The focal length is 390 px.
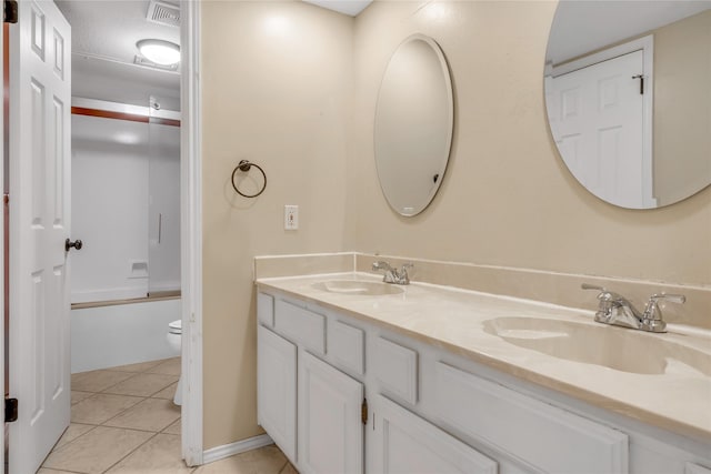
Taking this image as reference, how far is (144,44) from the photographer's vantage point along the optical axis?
8.35 feet

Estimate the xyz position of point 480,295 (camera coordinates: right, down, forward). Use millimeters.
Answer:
(437, 206, 1366)

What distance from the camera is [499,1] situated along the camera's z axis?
1337 millimetres

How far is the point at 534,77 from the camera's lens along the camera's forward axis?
1237 millimetres

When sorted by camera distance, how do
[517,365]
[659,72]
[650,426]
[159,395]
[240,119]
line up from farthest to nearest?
1. [159,395]
2. [240,119]
3. [659,72]
4. [517,365]
5. [650,426]

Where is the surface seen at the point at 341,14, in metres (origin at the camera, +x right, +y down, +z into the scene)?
(-0.07, -1.19, 2.09)

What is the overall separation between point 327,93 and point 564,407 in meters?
1.81

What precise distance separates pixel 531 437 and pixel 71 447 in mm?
2107

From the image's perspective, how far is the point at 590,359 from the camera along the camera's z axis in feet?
3.08

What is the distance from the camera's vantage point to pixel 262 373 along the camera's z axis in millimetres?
1764

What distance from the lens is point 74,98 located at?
338cm

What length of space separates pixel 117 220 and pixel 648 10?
3945 millimetres

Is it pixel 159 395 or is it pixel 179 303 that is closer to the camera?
pixel 159 395

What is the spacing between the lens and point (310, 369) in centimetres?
137

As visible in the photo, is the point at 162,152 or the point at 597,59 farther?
the point at 162,152

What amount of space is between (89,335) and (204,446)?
1718mm

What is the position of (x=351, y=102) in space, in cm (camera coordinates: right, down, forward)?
(-2, -73, 212)

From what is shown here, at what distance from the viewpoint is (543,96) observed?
1.21m

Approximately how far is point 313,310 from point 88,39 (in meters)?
2.46

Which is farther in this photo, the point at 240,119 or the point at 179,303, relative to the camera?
the point at 179,303

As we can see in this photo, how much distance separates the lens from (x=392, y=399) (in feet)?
3.35

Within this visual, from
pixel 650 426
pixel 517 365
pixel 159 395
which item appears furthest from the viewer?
pixel 159 395

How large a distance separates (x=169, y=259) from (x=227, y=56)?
2293 millimetres
